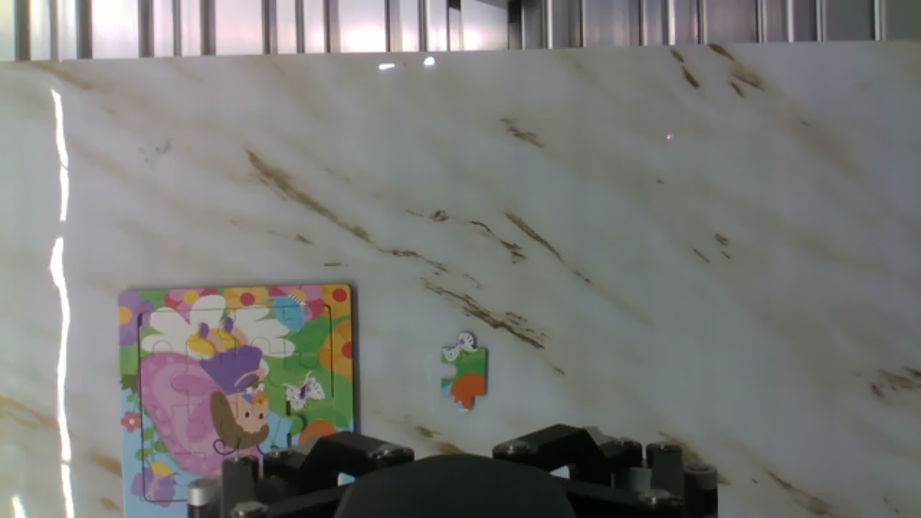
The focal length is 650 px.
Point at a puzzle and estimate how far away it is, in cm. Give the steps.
Position in the image: (235, 353)
Edges: (122, 404), (351, 397)
Apparent span = √((351 - 122)² + (404 - 397)²) = 229 px
True span ≈ 14.5 cm
Distance = focal length · true span / apparent span = 650 · 14.5 / 229 = 41.2 cm
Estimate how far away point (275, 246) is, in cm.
42.1
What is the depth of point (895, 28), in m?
0.431
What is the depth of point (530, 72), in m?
0.424
